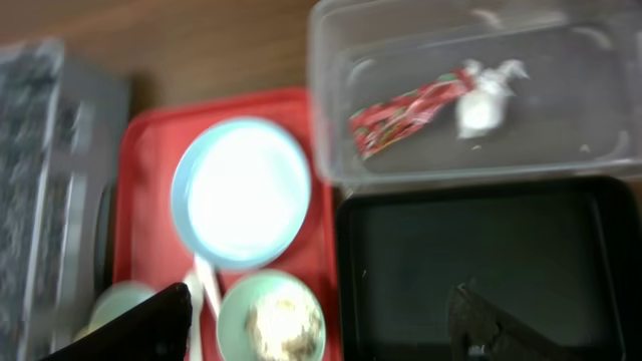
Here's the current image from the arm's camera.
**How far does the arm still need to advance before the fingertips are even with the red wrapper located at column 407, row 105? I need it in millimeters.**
286 mm

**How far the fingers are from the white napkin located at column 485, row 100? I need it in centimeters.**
30 cm

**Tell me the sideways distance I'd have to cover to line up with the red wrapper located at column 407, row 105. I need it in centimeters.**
Right 10 cm

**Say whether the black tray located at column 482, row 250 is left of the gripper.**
No

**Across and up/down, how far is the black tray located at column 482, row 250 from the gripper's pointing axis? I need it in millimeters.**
Right 169 mm, then down 135 mm

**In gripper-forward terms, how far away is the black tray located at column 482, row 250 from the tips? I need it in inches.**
8 in

